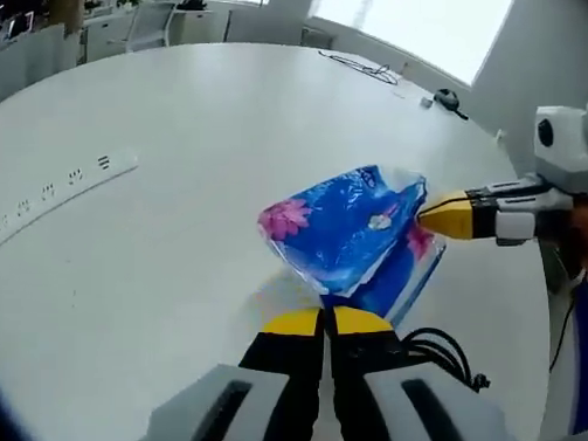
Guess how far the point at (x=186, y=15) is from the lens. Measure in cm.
188.0 centimetres.

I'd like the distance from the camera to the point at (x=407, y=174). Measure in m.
0.185 metres.

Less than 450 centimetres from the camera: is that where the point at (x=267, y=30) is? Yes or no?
Yes.

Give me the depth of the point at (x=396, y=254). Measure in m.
0.150 metres.

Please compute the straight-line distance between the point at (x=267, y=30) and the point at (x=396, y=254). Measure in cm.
296.2 centimetres.

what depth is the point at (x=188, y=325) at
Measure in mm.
150 millimetres.

